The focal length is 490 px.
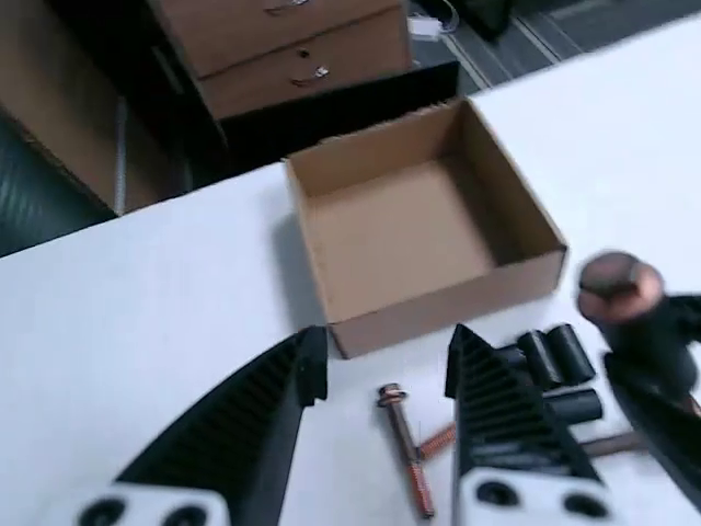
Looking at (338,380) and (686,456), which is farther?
(338,380)

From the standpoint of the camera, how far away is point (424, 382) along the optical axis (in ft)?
1.047

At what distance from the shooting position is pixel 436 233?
38.2 centimetres

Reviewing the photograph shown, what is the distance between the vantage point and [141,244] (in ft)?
1.435

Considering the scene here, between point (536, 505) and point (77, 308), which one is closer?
point (536, 505)

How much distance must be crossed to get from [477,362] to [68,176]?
1193 mm

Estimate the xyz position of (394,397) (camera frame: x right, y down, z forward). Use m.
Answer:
(0.027, 0.083, 0.303)

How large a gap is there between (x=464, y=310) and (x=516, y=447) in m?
0.242

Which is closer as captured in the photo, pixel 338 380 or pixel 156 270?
pixel 338 380

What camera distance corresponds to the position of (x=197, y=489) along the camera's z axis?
0.080m

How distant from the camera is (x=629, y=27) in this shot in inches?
62.30

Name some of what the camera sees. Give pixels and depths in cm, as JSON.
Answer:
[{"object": "box", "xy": [526, 236], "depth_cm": 34.5}, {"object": "loose bolt", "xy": [403, 444], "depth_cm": 29.1}]

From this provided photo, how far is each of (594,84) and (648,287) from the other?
38.3 cm

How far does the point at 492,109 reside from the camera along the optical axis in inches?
17.62

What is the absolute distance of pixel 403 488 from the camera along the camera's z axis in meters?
0.286

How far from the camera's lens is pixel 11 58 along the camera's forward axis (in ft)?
3.360

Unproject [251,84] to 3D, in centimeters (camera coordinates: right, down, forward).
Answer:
(-24.9, -44.1, 123.3)

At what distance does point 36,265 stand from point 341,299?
29.0cm
